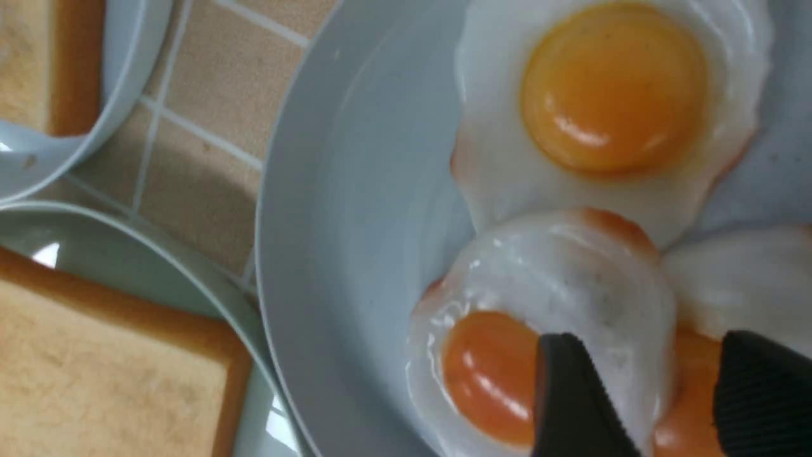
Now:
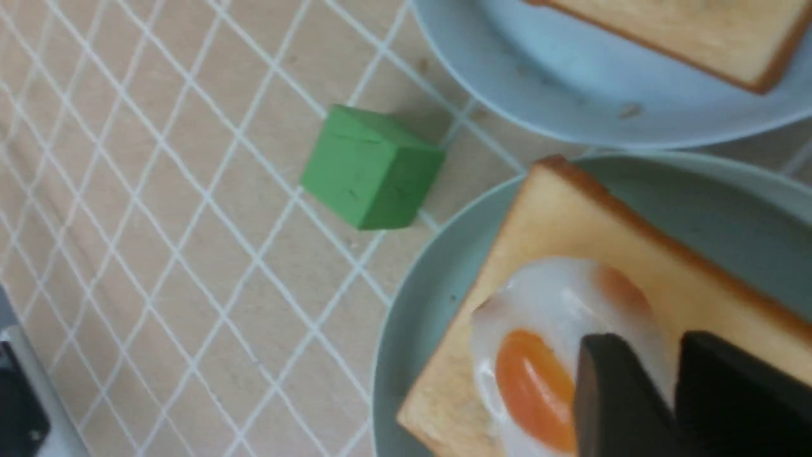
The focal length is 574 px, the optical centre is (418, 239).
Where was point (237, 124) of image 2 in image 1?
out of view
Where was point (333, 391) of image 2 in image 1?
out of view
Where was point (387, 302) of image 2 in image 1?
out of view
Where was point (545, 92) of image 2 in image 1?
out of view
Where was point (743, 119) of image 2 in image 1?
[58, 165]
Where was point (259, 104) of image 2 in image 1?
out of view
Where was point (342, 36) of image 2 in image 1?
out of view
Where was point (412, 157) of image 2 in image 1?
out of view
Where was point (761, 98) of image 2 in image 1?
[76, 142]
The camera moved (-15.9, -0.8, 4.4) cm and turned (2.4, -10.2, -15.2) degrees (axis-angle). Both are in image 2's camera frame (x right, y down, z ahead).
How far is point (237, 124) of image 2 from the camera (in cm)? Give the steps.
Same point in image 1: out of view, so can't triangulate
Depth by eye ~ 29.0 cm
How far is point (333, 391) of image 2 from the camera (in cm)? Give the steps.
Same point in image 1: out of view, so can't triangulate
Depth by eye ~ 26.4 cm
